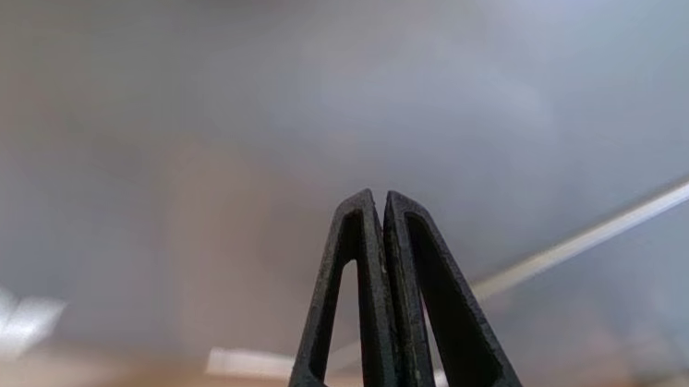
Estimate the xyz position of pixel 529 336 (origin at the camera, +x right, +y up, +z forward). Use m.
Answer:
(0.160, -0.124, 0.513)

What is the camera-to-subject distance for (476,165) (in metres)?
0.259

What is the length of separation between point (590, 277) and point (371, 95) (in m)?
0.283

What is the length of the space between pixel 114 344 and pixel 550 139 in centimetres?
24.9

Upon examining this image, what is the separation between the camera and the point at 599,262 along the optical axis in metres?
0.397

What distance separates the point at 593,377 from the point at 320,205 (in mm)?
644

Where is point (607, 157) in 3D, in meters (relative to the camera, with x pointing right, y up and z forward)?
(0.122, 0.017, 0.281)

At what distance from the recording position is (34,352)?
1.013 feet

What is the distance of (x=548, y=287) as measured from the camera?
1.373ft

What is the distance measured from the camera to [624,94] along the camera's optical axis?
241 mm

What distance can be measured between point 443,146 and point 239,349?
0.664ft

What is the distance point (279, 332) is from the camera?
361 millimetres

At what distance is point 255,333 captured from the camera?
356 mm

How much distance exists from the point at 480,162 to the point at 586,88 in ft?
0.165

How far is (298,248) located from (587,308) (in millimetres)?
305

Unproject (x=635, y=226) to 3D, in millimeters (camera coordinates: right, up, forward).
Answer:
(174, -20, 359)

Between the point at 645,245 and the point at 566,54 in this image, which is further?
the point at 645,245

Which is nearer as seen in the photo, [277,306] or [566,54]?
[566,54]

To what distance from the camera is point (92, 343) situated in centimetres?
31.8

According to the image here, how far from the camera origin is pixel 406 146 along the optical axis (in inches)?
9.24
